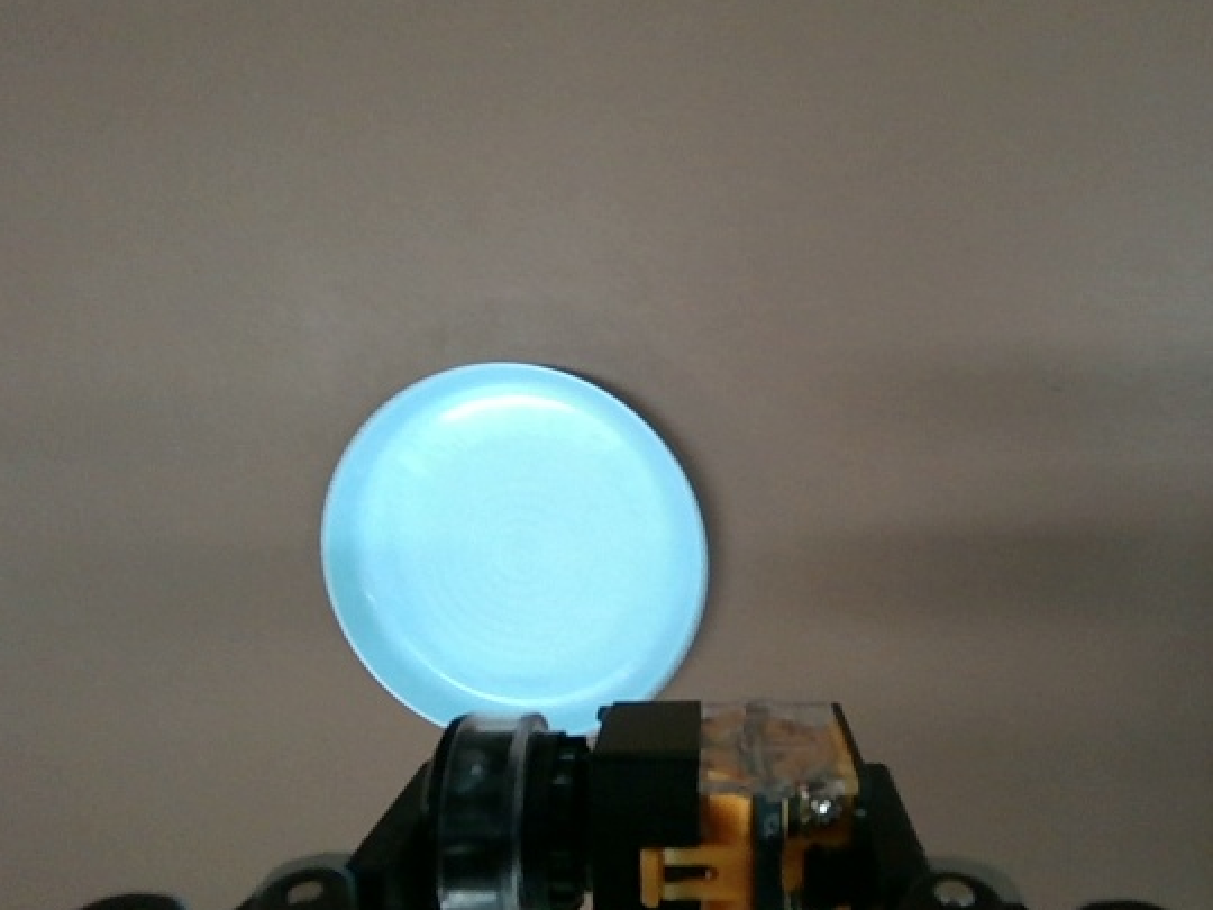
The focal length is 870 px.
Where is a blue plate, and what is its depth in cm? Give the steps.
Position in the image: (513, 533)
Endpoints: (321, 532), (707, 559)
Size in the image = √((707 - 321)² + (559 - 532)²) = 387 px
Physical size ≈ 18.6 cm
Distance = focal length · physical size / size in the image = 870 · 18.6 / 387 = 41.8 cm
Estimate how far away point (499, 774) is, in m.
0.134
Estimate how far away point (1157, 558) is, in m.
0.406
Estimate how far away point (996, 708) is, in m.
0.424
